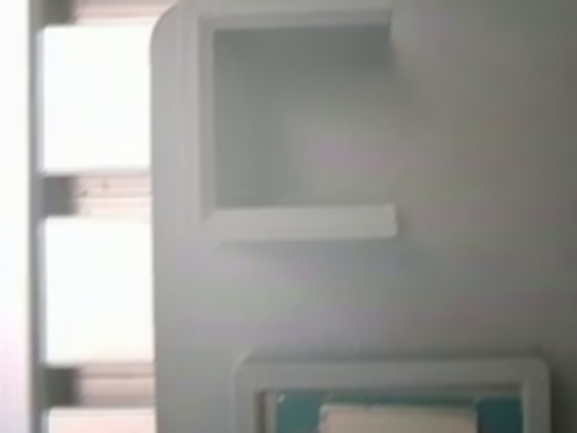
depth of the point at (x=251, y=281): 17.3 centimetres.
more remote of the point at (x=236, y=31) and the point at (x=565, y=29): The point at (x=565, y=29).
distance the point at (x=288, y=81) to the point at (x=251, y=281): 4.1 centimetres.
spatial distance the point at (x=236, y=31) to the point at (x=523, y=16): 6.3 centimetres.
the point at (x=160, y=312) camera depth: 17.5 centimetres.
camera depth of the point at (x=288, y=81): 17.3 centimetres.
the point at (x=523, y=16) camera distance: 16.8 centimetres.
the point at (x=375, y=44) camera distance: 15.1 centimetres.
